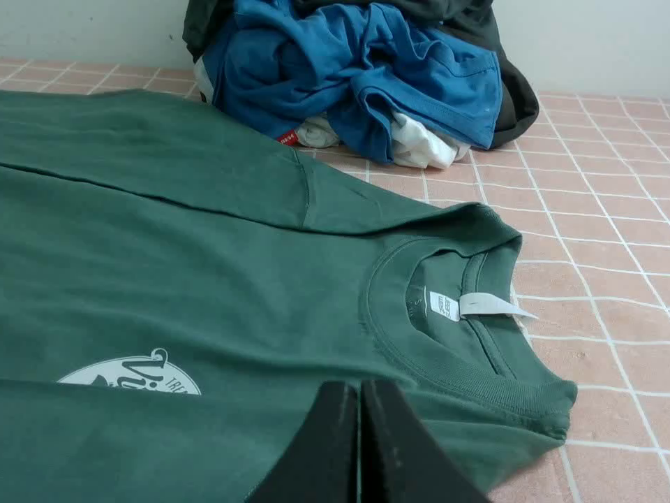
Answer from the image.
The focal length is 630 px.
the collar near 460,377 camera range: 33.0 cm
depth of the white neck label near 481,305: 38.4 cm
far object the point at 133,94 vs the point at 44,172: the point at 133,94
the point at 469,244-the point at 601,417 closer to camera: the point at 601,417
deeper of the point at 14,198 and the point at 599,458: the point at 14,198
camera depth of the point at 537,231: 46.5 cm
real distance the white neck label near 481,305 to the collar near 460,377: 6.7 cm
